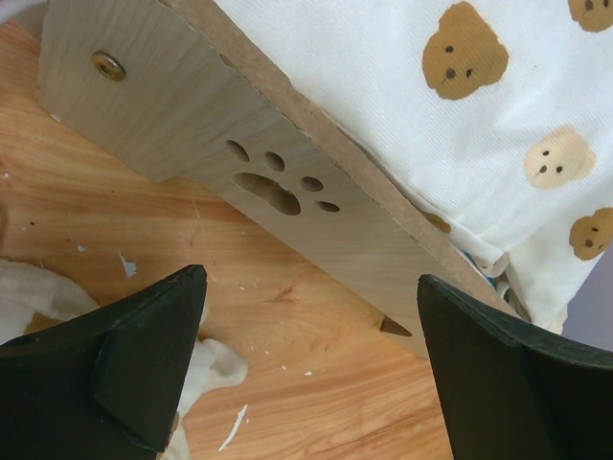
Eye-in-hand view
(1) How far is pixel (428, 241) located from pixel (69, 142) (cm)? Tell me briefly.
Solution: About 20.7 cm apart.
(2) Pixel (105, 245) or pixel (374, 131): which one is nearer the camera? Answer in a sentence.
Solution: That would be pixel (374, 131).
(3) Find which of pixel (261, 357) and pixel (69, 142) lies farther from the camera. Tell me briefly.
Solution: Pixel (261, 357), I'd say.
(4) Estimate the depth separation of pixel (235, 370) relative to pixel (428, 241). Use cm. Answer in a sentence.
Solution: My estimate is 5.2 cm.
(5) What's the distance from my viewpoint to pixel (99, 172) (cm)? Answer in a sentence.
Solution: That's 22.0 cm.
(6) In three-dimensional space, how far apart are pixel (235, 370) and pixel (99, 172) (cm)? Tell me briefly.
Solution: Around 14.9 cm, point to point.
